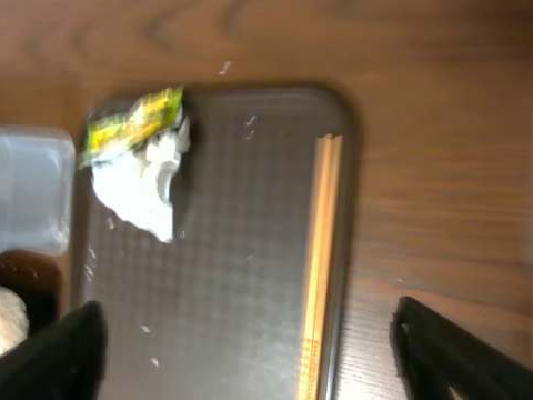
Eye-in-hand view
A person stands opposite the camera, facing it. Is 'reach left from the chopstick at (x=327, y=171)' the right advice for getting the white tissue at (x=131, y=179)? no
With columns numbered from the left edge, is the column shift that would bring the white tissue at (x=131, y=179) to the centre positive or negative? positive
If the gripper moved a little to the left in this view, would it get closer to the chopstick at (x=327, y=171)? no
